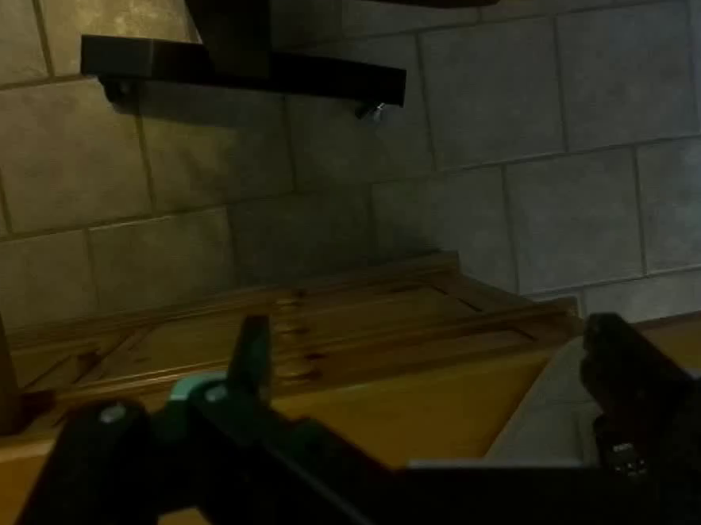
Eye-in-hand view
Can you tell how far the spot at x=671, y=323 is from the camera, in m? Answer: About 0.443 metres
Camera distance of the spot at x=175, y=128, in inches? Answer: About 48.6 inches
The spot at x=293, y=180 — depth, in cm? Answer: About 127.5 centimetres
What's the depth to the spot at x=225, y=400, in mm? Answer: About 113 millimetres
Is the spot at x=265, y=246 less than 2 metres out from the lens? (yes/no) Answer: Yes
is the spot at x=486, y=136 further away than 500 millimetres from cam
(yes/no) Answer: Yes
